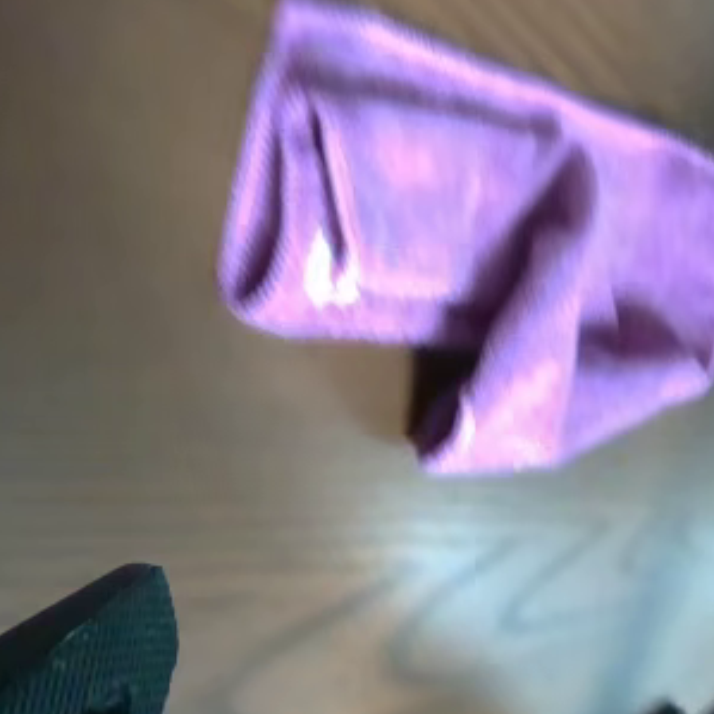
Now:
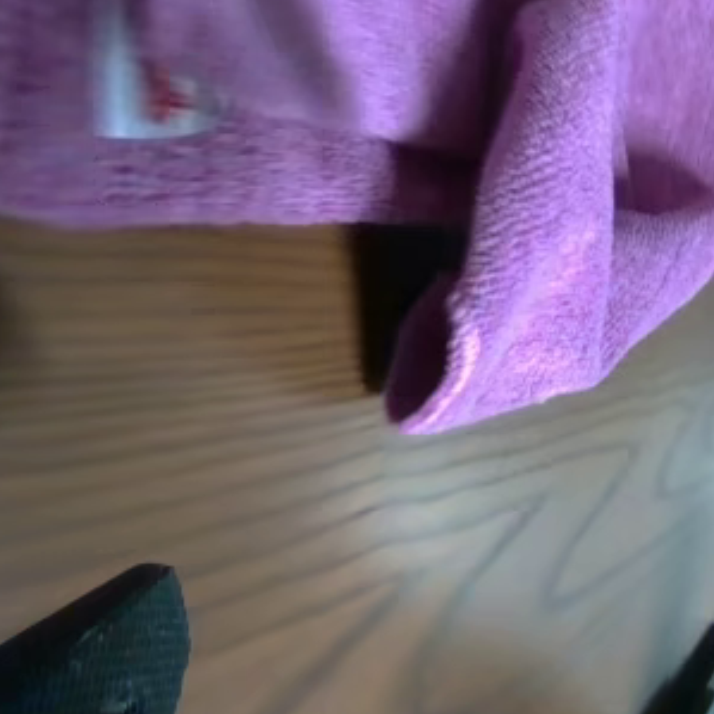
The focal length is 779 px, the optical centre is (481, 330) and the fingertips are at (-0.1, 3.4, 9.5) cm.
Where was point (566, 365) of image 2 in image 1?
[536, 450]
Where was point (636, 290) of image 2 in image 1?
[592, 407]
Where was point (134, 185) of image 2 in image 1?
[318, 319]
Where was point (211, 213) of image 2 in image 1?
[348, 335]
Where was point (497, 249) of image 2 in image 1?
[492, 370]
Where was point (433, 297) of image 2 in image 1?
[452, 393]
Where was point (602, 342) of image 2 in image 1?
[562, 439]
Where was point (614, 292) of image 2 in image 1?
[573, 407]
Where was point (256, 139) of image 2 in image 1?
[377, 301]
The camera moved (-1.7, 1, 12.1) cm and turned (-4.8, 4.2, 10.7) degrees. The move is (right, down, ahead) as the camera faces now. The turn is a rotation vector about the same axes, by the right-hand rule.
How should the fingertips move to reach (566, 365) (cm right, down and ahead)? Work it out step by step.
In image 1: (536, 450)
Lens distortion: small
Without the rotation = (536, 450) rotated by (4.8, -4.2, -10.7) degrees = (494, 377)
Parallax in x = 494 - 566 = -72 px
Pixels from centre = 494 - 481 = 13 px
Depth = (focal length * move right - pixels from centre * move ahead) / parallax = (779 * (-1.7) - 13 * 12.1) / (-72) = (-1324.3 - 157.3) / (-72) = -1481.6 / (-72) = 20.6 cm
Right of the camera = (x - centre x) * depth / focal length = (566 - 481) * 20.6 / 779 = 2.2 cm
Down from the camera = (y - centre y) * depth / focal length = (365 - 330) * 20.6 / 779 = 0.9 cm
Offset = (right, down, depth) - fingertips = (2.2, 0.9, 20.6) - (-0.1, 3.4, 9.5) = (2.3, -2.5, 11.1) cm
Between the fingers? no
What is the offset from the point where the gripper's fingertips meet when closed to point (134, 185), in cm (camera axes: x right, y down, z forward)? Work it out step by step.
In image 1: (318, 319)
Lens distortion: small
Without the rotation = (318, 319) rotated by (4.8, -4.2, -10.7) degrees = (252, 290)
Parallax in x = 252 - 134 = 118 px
Pixels from centre = 252 - 481 = -229 px
Depth = (focal length * move right - pixels from centre * move ahead) / parallax = (779 * (-1.7) - (-229) * 12.1) / 118 = (-1324.3 - (-2770.9)) / 118 = 1446.6 / 118 = 12.3 cm
Right of the camera = (x - centre x) * depth / focal length = (134 - 481) * 12.3 / 779 = -5.5 cm
Down from the camera = (y - centre y) * depth / focal length = (185 - 330) * 12.3 / 779 = -2.3 cm
Offset = (right, down, depth) - fingertips = (-5.5, -2.3, 12.3) - (-0.1, 3.4, 9.5) = (-5.4, -5.7, 2.8) cm
Between the fingers? no
